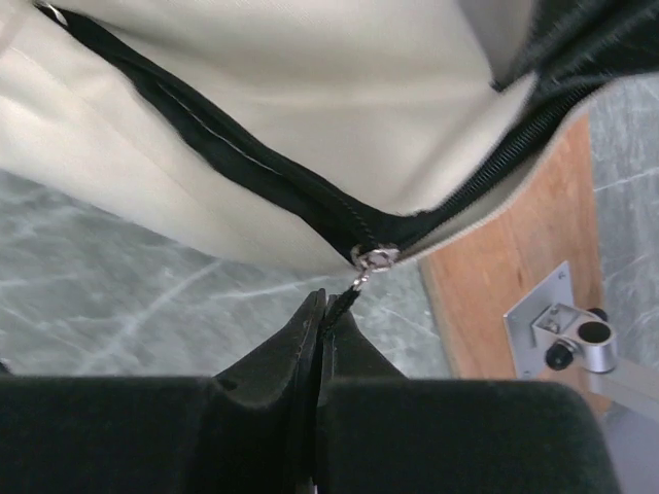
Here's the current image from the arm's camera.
In this image, the depth of pixel (586, 185) is roughly 433 millimetres.
As for pixel (539, 175) and pixel (622, 341), the farther away is pixel (622, 341).
In the comparison between pixel (112, 168) and pixel (180, 253), the closer to the camera is pixel (112, 168).
distance from pixel (539, 175) to pixel (586, 185) is roughly 81 millimetres
